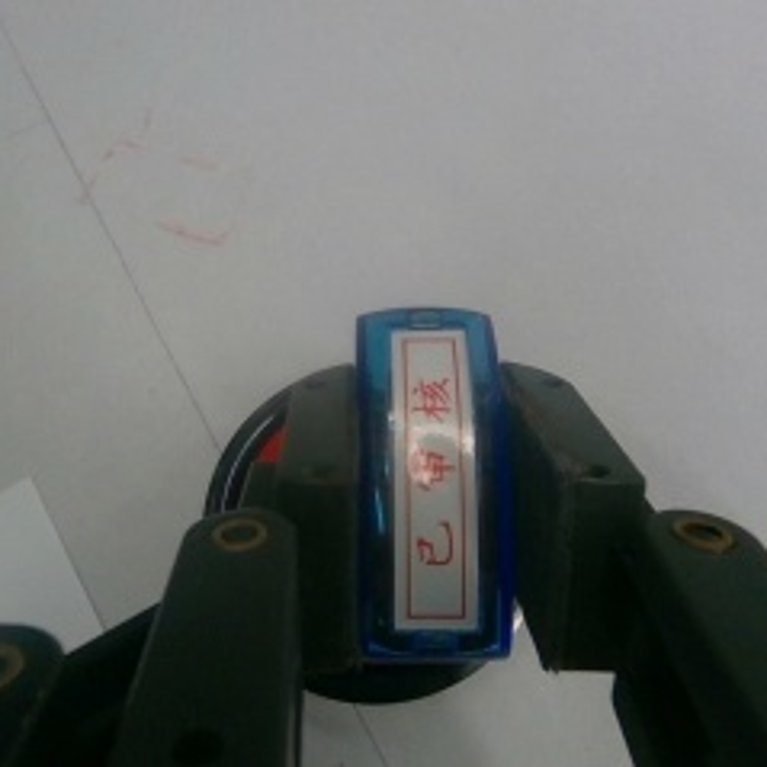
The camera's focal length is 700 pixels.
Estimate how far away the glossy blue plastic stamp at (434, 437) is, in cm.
8.8
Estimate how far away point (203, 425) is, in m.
0.163
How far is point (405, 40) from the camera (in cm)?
21.1
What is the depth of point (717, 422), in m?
0.164
